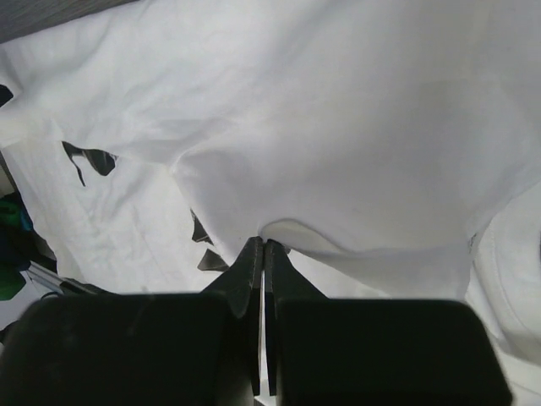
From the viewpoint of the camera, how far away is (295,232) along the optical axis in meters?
0.21

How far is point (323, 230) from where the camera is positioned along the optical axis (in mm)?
201

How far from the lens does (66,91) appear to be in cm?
31.3

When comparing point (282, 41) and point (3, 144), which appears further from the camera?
point (3, 144)

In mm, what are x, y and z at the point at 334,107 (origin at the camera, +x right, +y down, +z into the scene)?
(33, -50, 174)

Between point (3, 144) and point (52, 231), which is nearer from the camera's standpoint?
point (3, 144)

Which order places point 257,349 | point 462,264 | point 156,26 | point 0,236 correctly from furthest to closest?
1. point 0,236
2. point 156,26
3. point 462,264
4. point 257,349

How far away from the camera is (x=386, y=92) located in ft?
0.52

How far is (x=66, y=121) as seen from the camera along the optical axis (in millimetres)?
338

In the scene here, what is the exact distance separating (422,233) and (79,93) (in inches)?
12.16

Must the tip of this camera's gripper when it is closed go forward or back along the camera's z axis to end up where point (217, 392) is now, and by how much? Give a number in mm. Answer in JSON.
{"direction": "back", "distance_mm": 110}

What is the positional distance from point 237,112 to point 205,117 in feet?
0.09

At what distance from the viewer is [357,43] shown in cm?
15.5

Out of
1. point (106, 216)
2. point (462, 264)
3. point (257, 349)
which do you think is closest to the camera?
point (257, 349)

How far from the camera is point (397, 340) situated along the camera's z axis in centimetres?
3.2

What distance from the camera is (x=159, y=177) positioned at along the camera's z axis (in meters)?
0.29

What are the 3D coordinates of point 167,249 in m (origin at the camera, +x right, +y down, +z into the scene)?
(-0.108, 0.048, 0.343)

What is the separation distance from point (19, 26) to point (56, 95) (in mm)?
66

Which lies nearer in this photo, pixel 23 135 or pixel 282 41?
pixel 282 41

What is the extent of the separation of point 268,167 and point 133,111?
0.14 m

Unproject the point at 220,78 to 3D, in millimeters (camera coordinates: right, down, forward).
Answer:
(-32, -78, 207)

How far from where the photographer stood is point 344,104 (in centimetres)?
17.1

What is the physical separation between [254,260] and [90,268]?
0.48m

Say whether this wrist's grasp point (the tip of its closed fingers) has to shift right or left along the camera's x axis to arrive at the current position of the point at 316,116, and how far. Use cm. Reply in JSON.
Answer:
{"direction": "right", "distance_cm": 2.7}

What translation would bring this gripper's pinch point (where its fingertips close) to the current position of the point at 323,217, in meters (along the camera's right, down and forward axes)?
(0.034, -0.009, 0.051)

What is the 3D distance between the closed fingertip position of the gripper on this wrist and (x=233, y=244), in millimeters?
87

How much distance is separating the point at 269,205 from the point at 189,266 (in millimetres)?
156
